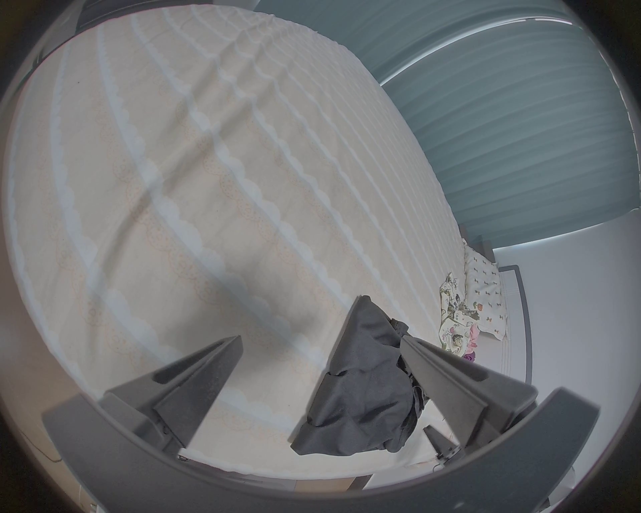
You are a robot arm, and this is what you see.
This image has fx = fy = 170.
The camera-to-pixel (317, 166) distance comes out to 231 mm.
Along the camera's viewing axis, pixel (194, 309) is 112 mm out.
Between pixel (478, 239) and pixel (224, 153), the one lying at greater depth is pixel (478, 239).
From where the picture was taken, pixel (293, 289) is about 174 mm away.
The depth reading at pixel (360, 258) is 252 mm.
